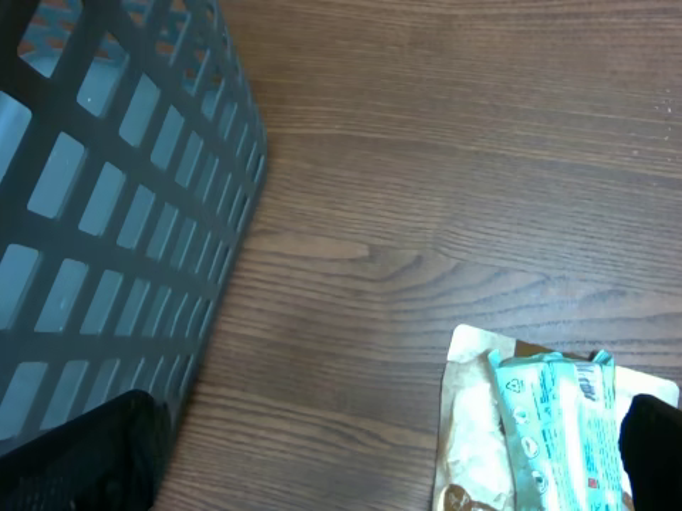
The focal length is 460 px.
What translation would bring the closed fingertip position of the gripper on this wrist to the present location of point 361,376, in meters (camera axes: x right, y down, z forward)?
(0.007, 0.053, 0.235)

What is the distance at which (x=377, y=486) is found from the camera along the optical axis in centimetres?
31.2

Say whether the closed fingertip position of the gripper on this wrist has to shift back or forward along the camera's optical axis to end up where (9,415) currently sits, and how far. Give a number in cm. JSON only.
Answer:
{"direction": "forward", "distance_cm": 8.0}

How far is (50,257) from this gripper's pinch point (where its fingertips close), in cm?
13.9

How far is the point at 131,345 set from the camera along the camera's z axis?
0.799ft

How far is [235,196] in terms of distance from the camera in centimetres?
31.8

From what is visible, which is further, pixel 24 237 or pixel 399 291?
pixel 399 291

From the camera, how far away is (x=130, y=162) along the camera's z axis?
20.2 cm

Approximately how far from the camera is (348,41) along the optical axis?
1.287ft

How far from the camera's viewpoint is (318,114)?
0.381 m

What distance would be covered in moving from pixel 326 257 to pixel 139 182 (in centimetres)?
16.4

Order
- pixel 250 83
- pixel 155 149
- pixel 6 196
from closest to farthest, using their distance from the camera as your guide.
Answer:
pixel 6 196 < pixel 155 149 < pixel 250 83

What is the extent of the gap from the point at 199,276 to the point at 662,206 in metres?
0.331

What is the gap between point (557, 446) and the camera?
0.853ft

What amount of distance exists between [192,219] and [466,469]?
0.747 ft

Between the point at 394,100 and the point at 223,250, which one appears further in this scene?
the point at 394,100

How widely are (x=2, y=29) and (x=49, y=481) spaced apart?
125 millimetres

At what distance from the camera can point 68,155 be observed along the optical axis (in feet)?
0.554

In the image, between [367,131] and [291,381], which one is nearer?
[291,381]

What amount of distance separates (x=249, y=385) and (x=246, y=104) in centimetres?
19.5

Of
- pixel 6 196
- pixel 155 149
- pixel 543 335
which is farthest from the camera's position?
pixel 543 335

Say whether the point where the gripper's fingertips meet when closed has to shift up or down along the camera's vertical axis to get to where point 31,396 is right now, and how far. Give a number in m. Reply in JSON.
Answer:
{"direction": "down", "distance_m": 0.019}

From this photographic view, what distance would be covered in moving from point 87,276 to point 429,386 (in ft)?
0.733

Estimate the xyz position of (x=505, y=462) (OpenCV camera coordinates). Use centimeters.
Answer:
(10.2, 12.9, 27.8)

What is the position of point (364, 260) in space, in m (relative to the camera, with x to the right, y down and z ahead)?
(0.018, 0.004, 0.348)

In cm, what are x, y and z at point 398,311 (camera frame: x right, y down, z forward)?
(4.3, 4.1, 33.5)

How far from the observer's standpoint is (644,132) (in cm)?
33.4
